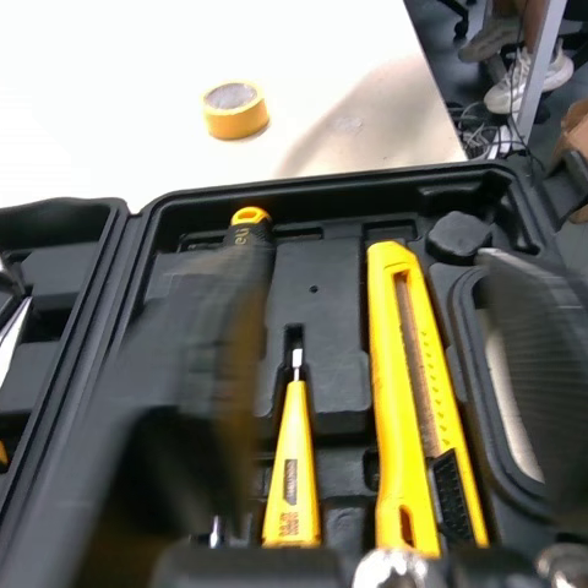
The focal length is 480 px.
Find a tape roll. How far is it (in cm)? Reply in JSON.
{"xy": [235, 107], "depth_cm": 33.6}
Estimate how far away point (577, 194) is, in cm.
19.9
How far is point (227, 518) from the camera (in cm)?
7.9
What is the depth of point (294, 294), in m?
0.21
